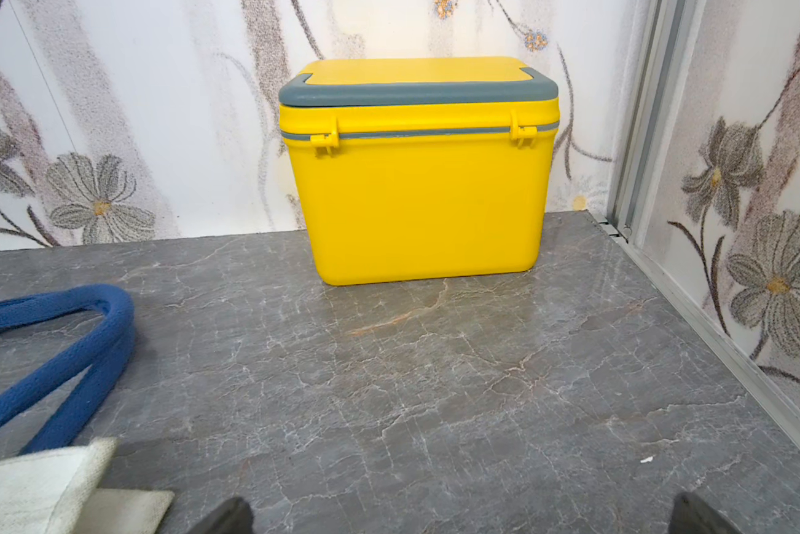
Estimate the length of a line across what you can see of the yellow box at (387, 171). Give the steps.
True span ≈ 20.3 cm
Edge pixels: (295, 173), (549, 168)
Span in the image = √((549 - 295)² + (173 - 168)²) = 254 px
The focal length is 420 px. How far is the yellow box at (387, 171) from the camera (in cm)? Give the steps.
Depth = focal length × true span / span in the image = 420 × 20.3 / 254 = 33.6 cm
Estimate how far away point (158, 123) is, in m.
0.425
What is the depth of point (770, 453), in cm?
24.8
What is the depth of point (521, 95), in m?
0.310
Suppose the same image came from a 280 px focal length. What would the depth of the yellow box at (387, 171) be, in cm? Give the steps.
Depth = focal length × true span / span in the image = 280 × 20.3 / 254 = 22.4 cm
